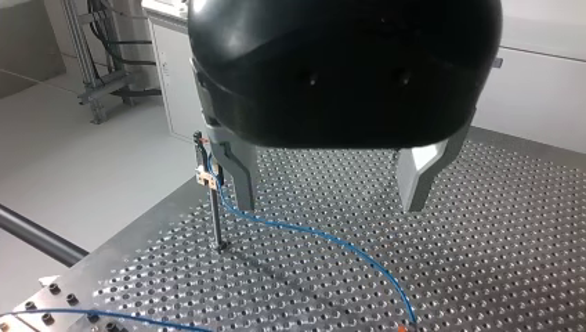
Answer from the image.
Estimate depth: point (x=133, y=62). I need it in centimeters.
=> That's 225 cm.
What depth would a depth sensor at the camera report for point (x=93, y=141) in centimeters?
=> The depth is 209 cm.
What is the Euclidean distance between the post seen at (x=214, y=208) and the clip seen at (x=203, y=177) in centimeters?
=> That's roughly 5 cm.
Given point (x=68, y=201) and point (x=408, y=252), return the one closer to the camera.
=> Point (x=408, y=252), by the look of it.
Work out how far the post seen at (x=214, y=208) is from the camera's viewpoint. I need it in centimeters.
=> It's 52 cm away.
Estimate the distance that separates point (x=68, y=201) and point (x=133, y=62). I need it in centimeters.
=> Approximately 88 cm.
